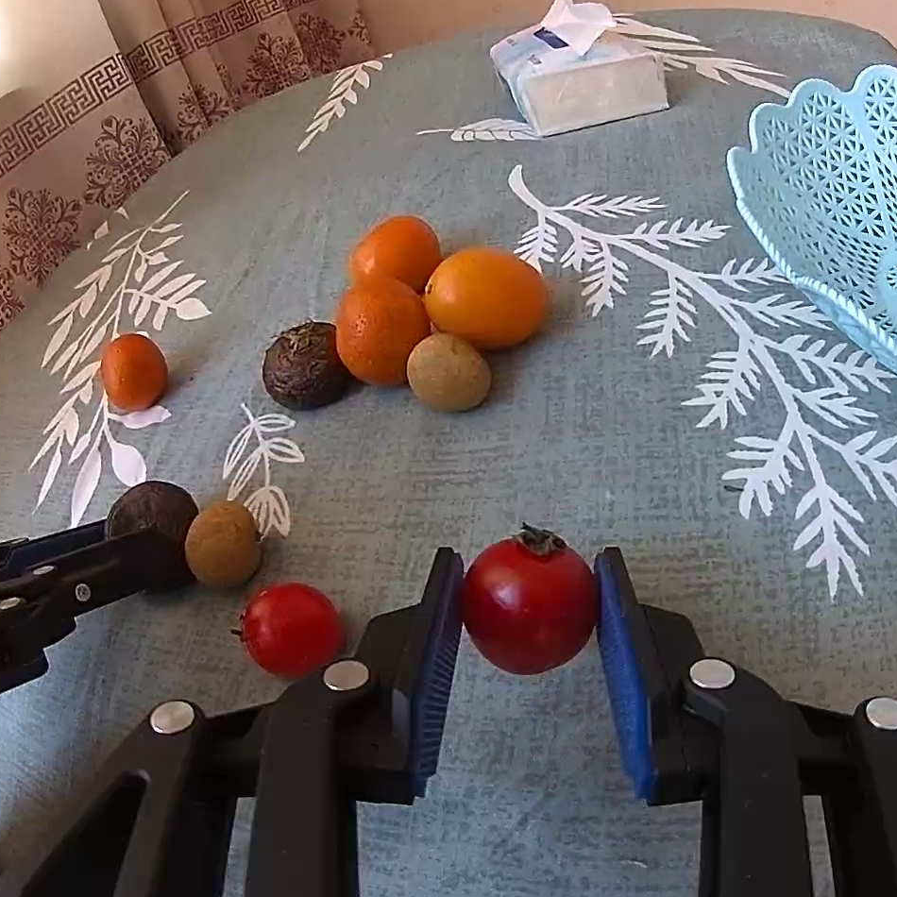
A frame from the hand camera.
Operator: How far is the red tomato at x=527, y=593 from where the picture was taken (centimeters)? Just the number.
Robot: 10.8
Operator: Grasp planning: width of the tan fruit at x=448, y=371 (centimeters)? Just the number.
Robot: 2.9
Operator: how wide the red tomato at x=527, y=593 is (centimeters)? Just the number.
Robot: 2.8
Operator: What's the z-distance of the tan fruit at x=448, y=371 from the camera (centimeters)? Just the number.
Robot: 18.7
